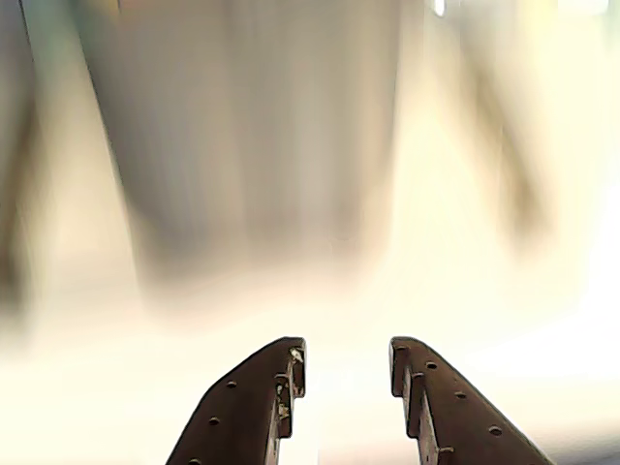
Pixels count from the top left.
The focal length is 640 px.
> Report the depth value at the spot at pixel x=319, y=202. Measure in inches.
Approx. 13.1 in
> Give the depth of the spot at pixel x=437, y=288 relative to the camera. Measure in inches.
Approx. 13.7 in
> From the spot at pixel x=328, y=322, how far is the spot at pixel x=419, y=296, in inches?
Approx. 2.0 in
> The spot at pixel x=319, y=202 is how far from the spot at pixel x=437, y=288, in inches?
Approx. 3.2 in
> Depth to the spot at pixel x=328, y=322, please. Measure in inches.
Approx. 13.6 in
